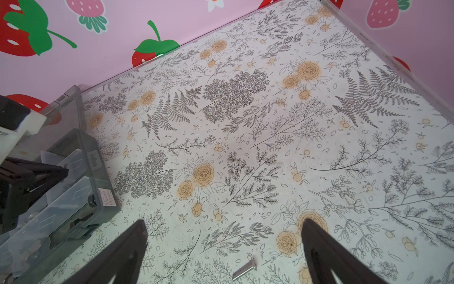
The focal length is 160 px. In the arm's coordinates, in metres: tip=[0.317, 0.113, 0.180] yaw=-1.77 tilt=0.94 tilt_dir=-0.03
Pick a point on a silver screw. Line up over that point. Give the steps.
Silver screw: at (245, 268)
Where the gripper would land: (250, 226)
Offset right in the image ~ -0.011 m
Offset up in the image ~ -0.049 m
Image right, in the arm's axes = (cos(yaw), sin(yaw)) = (cos(-1.77), sin(-1.77)) = (-0.198, -0.980)
Image up, in the arm's axes = (-sin(yaw), cos(yaw)) = (0.980, -0.198)
Move = offset right * image right + offset up * image up = -0.011 * (-0.198, -0.980) + (-0.049) * (0.980, -0.198) = (-0.046, 0.020) m
Target = tip + move = (0.317, 0.113) + (-0.046, 0.020) = (0.271, 0.133) m
Distance to move = sqrt((-0.046)**2 + 0.020**2) = 0.050 m
Lined up before the move (within 0.02 m)? 0.050 >= 0.02, so no
